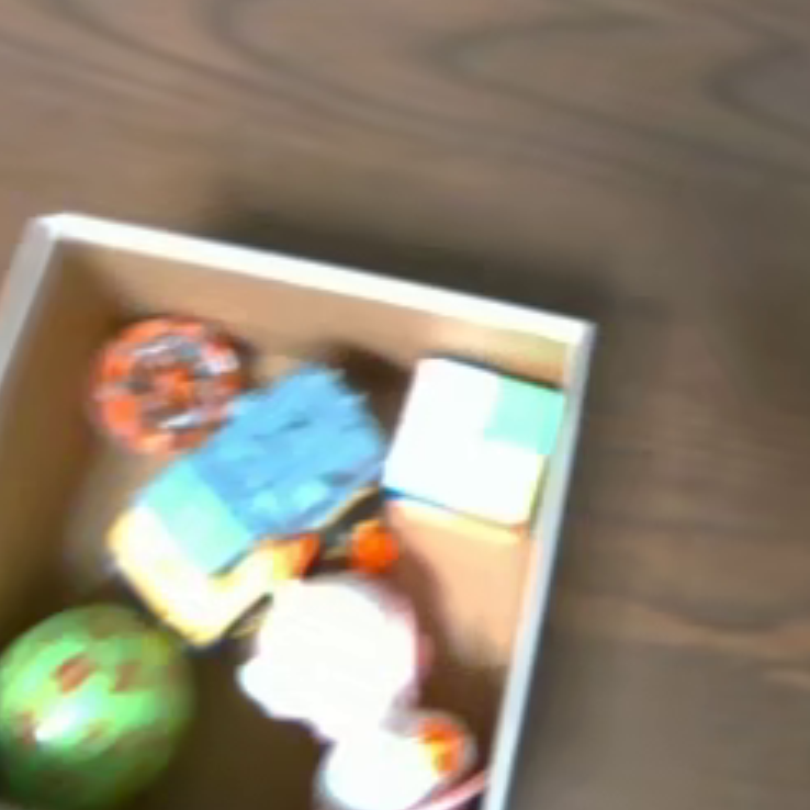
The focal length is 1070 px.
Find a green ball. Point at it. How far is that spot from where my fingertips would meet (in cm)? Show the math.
Where the fingertips would meet: pixel (472, 750), depth ≈ 9.5 cm
Green ball: pixel (83, 696), depth ≈ 34.6 cm
Forward = object depth − fingertip depth = 34.6 − 9.5 = 25.1 cm
Right of the fingertips ≈ -12.7 cm
Down from the fingertips ≈ 7.5 cm
Straight-line distance = √(forward² + right² + down²) = √(25.1² + (-12.7)² + 7.5²) = 29.1 cm
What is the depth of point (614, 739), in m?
0.403
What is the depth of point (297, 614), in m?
0.370
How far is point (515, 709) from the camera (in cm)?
31.6
